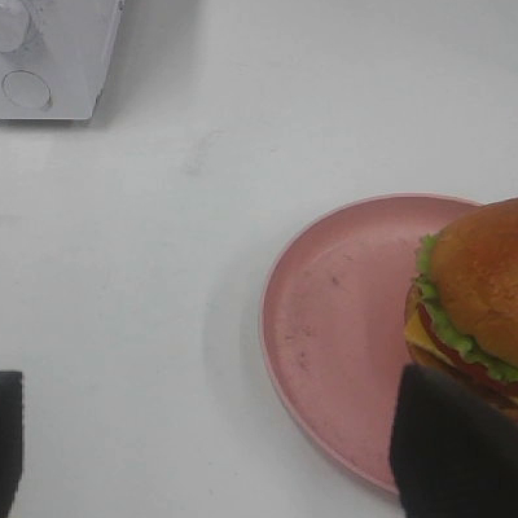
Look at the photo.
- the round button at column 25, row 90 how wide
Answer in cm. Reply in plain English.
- To fit around the round button at column 25, row 90, the fingers should spread 3.5 centimetres.
